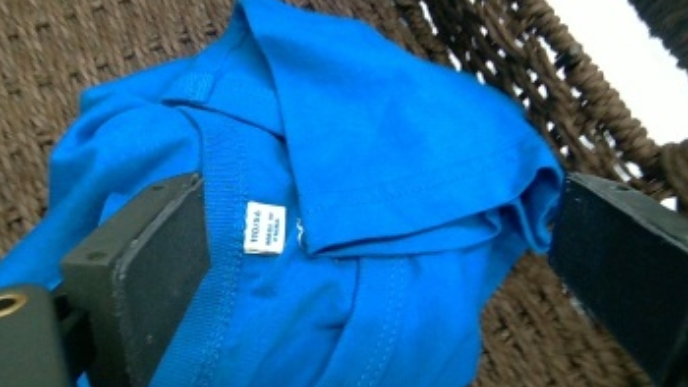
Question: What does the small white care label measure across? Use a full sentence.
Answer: For the small white care label, the width is 0.012 m.

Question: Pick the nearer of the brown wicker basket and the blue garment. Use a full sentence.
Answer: In the depth comparison of the brown wicker basket and the blue garment, the closer one is the blue garment.

